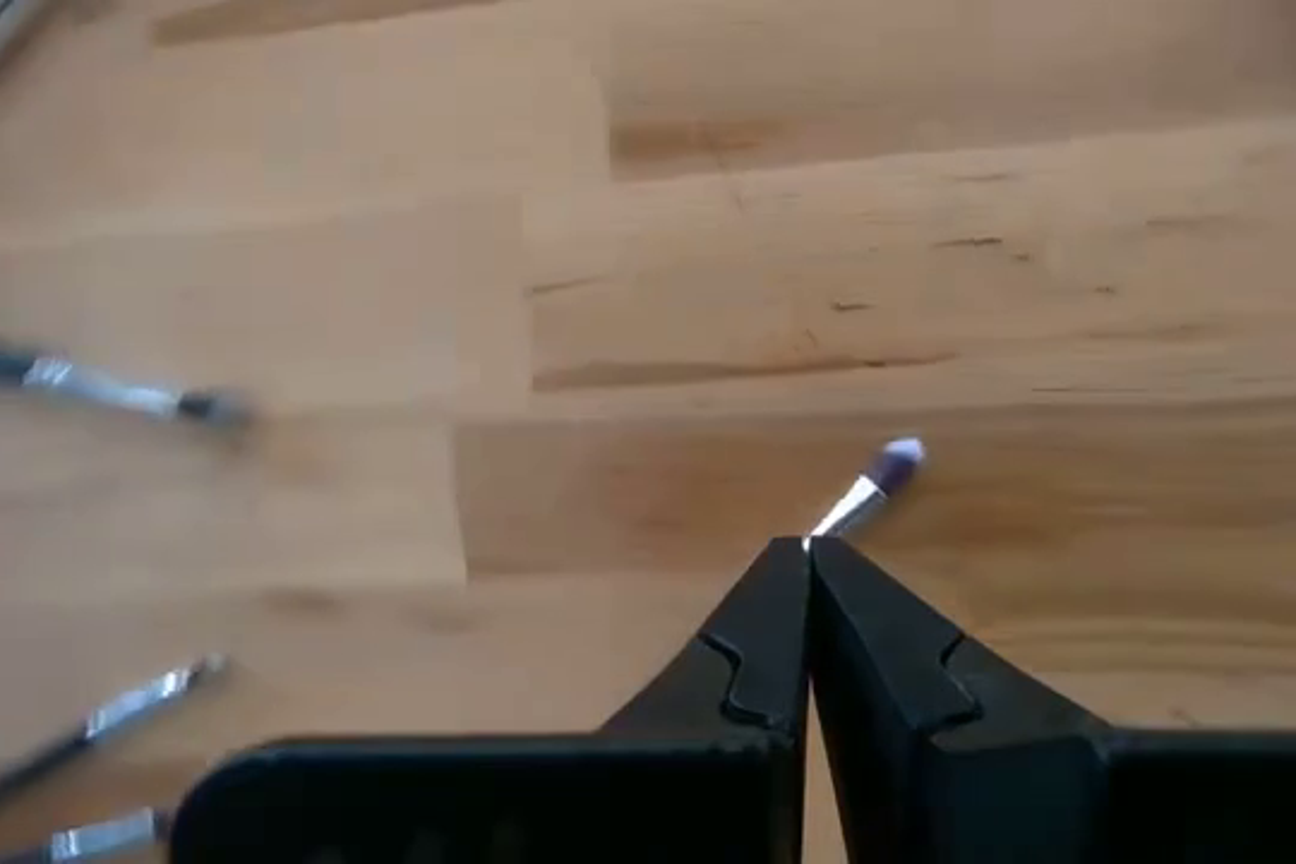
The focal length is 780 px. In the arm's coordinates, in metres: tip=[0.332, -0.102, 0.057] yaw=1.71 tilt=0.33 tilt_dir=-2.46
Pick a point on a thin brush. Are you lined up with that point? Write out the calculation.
Thin brush: at (882, 481)
Spot straight below the gripper: (838, 488)
Offset right in the image ≈ 0.010 m
Offset up in the image ≈ 0.002 m
Image right, in the arm's axes = (cos(yaw), sin(yaw)) = (cos(1.71), sin(1.71)) = (-0.139, 0.990)
Image up, in the arm's axes = (-sin(yaw), cos(yaw)) = (-0.990, -0.139)
Move = offset right × image right + offset up × image up = 0.010 × (-0.139, 0.990) + 0.002 × (-0.990, -0.139) = (-0.003, 0.010) m
Target = tip + move = (0.332, -0.102) + (-0.003, 0.010) = (0.329, -0.092) m
Distance to move = √((-0.003)² + 0.010²) = 0.010 m
Lined up (within 0.02 m)? 0.010 < 0.02, so yes
